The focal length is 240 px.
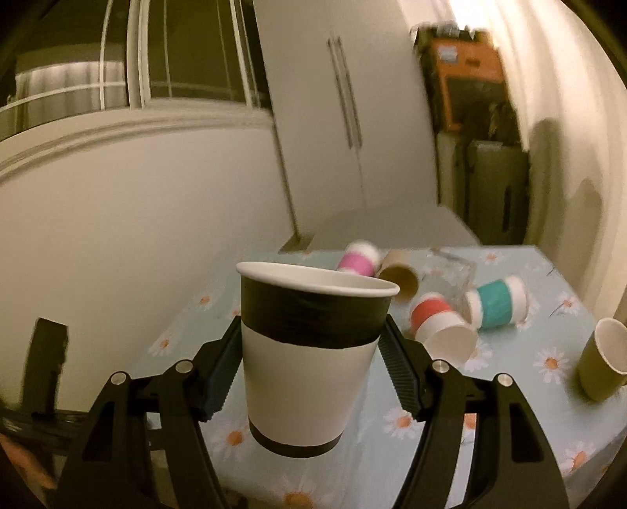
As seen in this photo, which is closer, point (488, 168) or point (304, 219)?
point (488, 168)

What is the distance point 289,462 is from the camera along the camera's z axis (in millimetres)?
178

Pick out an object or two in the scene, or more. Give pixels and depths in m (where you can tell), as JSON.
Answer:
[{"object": "clear glass", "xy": [450, 278]}, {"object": "black cup", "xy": [309, 352], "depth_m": 0.077}, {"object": "olive mug", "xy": [599, 360]}]

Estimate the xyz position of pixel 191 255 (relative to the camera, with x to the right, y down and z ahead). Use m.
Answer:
(-0.464, -0.018, 0.850)

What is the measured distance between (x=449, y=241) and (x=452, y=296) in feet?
1.213

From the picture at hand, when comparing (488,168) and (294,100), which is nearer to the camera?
(488,168)

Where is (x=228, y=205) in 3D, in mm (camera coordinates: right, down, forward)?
(-390, -261, 1075)

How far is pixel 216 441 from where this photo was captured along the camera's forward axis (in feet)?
0.669

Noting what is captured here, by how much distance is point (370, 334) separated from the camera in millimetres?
84

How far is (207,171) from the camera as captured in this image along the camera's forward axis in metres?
0.921

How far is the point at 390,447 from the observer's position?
0.571 ft

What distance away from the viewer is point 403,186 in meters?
1.411

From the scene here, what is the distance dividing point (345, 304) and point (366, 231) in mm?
718

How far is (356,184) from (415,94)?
73.4 cm

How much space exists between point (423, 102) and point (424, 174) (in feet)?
1.554

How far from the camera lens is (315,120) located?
1.366 m

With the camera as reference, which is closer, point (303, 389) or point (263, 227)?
point (303, 389)

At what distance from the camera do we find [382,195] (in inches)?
58.38
